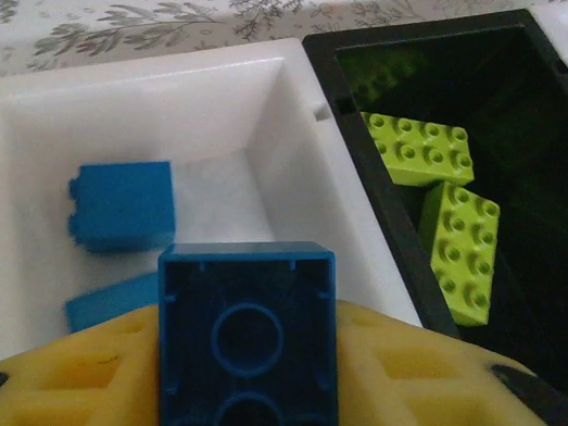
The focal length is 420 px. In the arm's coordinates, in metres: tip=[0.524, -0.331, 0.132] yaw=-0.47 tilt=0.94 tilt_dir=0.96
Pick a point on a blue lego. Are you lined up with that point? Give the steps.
Blue lego: pixel (247, 325)
Spot straight below the gripper: (247, 323)
Error right in the picture: about -0.003 m
Error up in the picture: about -0.003 m
Picture right, in the arm's axes = (cos(yaw), sin(yaw)) = (cos(-0.47), sin(-0.47)) = (0.892, -0.453)
Picture up, in the arm's axes = (-sin(yaw), cos(yaw)) = (0.453, 0.892)
Move = error right * picture right + error up * picture up = -0.003 * (0.892, -0.453) + (-0.003) * (0.453, 0.892) = (-0.004, -0.001) m
New position = tip + move = (0.524, -0.331) + (-0.004, -0.001) = (0.520, -0.332) m
Length of the move = sqrt((-0.004)^2 + (-0.001)^2) = 0.004 m
Lined up (within 0.02 m)? 0.004 < 0.02, so yes
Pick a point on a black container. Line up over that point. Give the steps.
Black container: pixel (431, 26)
Spot straight below the gripper: (247, 323)
Error right in the picture: about 0.089 m
Error up in the picture: about 0.126 m
Picture right, in the arm's axes = (cos(yaw), sin(yaw)) = (cos(-0.47), sin(-0.47)) = (0.892, -0.453)
Picture up, in the arm's axes = (-sin(yaw), cos(yaw)) = (0.453, 0.892)
Move = error right * picture right + error up * picture up = 0.089 * (0.892, -0.453) + 0.126 * (0.453, 0.892) = (0.136, 0.072) m
New position = tip + move = (0.524, -0.331) + (0.136, 0.072) = (0.660, -0.259) m
Length of the move = sqrt(0.136^2 + 0.072^2) = 0.154 m
Already lined up (within 0.02 m)? 0.154 >= 0.02, so no
